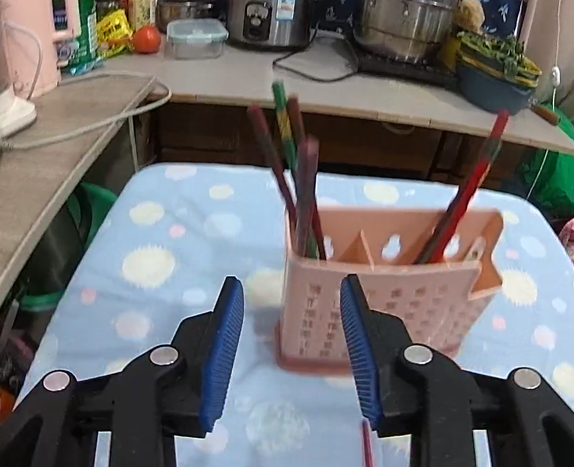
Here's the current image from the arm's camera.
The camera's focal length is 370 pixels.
As for pixel (120,101) and the cloth-covered table near (169,255), the farther away is pixel (120,101).
The picture puts the pink perforated utensil holder near (380,286) at a depth of 241 mm.
The range from the camera to the rice cooker near (271,2) is 791 mm.
The distance from the camera to the pink kettle near (30,33) comes out to 424 mm.
In camera coordinates, pixel (185,48) has a depth of 787 mm.
Out of pixel (287,352) and pixel (355,92), closest to the camera is pixel (287,352).
The distance from the camera to pixel (42,2) is 461 mm.
